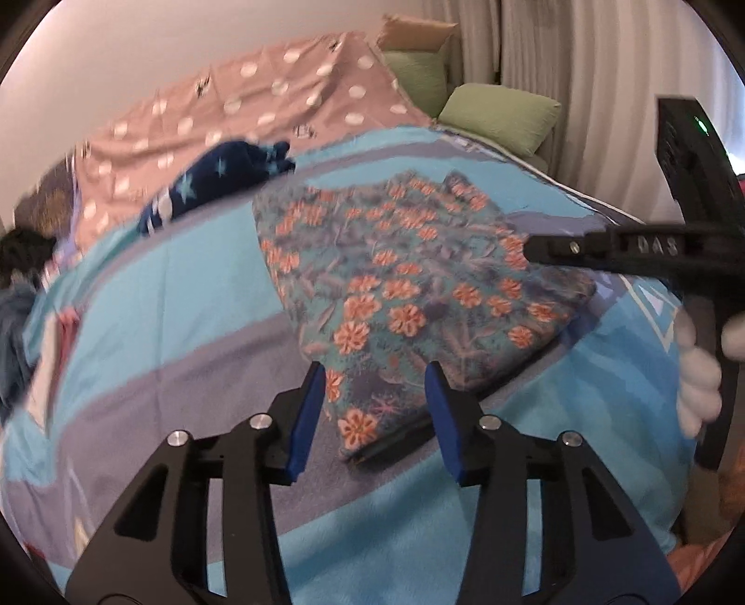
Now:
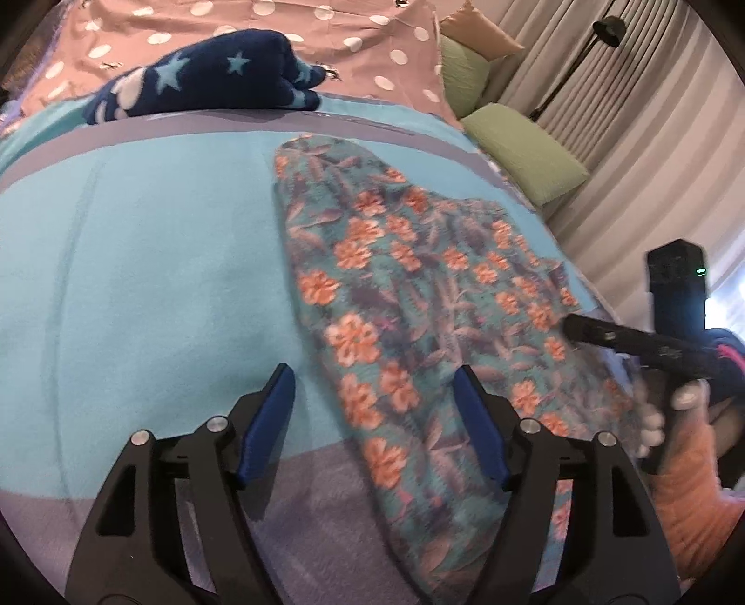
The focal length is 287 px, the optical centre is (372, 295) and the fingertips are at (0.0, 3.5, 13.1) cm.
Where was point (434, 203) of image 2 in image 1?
[337, 196]
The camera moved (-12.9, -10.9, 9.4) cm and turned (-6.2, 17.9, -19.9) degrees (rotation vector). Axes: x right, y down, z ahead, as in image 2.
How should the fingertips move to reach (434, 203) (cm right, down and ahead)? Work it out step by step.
Same point in image 1: (337, 196)
Lens distortion: small
With the camera's turn undone = (337, 196) rotated by (6.2, -17.9, 19.9) degrees = (285, 128)
Disparity in x = 285 − 434 = -149 px
Pixels from centre = 285 − 372 = -87 px
Depth = (focal length × move right − pixels from centre × move ahead) ÷ disparity = (287 × (-12.9) − (-87) × 9.4) ÷ (-149) = (-3702.3 − (-817.8)) ÷ (-149) = -2884.5 ÷ (-149) = 19.4 cm
Right of the camera ≈ 4.4 cm
Down from the camera ≈ -6.5 cm
Offset = (right, down, depth) − fingertips = (4.4, -6.5, 19.4) − (0.0, 3.5, 13.1) = (4.4, -10.0, 6.3) cm
Is that point where the fingertips would close? no
